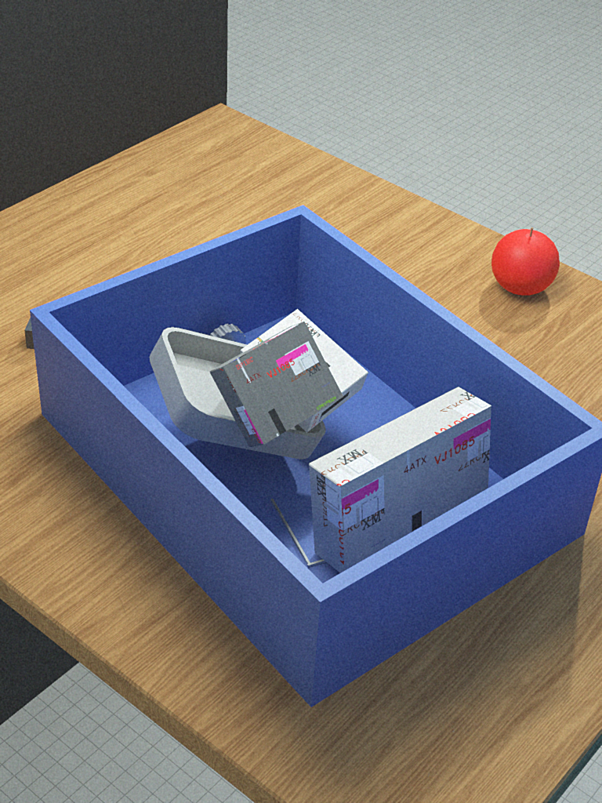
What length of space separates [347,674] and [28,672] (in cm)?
107.3

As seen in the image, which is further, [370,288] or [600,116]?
[600,116]

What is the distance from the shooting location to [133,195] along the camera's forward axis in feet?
4.80

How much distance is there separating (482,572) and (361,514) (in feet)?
0.34

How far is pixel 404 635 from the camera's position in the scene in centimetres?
97.5

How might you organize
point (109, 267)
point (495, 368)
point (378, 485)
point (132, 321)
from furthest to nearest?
point (109, 267) → point (132, 321) → point (495, 368) → point (378, 485)

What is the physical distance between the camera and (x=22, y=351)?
1240 millimetres

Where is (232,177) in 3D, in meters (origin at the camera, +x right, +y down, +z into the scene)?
(-0.081, -0.264, 1.502)

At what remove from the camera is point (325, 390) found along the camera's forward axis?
1.04 m

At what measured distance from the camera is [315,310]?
1.27 m

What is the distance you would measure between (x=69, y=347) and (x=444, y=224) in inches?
21.66

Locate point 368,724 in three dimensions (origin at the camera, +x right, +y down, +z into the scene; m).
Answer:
(0.049, 0.237, 0.933)

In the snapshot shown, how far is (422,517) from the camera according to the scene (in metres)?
1.06

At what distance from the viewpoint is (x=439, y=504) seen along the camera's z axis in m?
1.07

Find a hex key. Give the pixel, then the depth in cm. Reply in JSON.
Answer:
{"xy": [295, 539], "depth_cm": 106.1}

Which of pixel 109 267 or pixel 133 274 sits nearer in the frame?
pixel 133 274

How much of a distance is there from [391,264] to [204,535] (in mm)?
505

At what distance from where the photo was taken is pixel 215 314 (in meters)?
1.23
